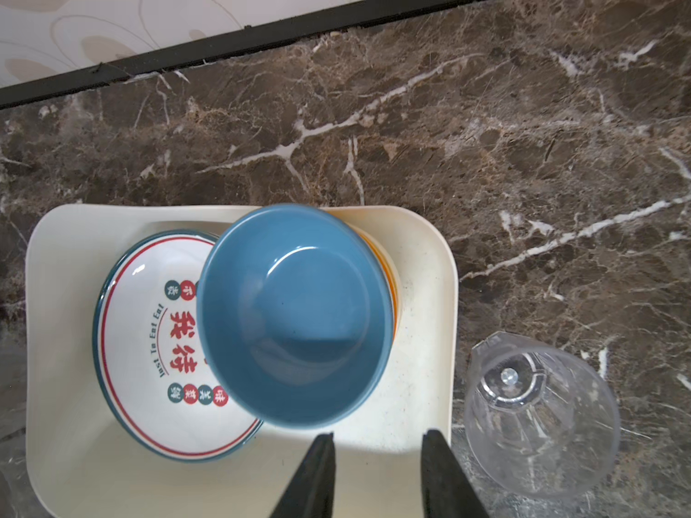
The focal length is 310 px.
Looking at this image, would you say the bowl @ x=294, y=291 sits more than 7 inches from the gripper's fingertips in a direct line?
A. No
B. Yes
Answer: A
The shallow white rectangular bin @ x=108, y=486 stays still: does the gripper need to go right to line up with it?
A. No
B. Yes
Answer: A
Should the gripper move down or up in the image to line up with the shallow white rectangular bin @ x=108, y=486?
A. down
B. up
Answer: A
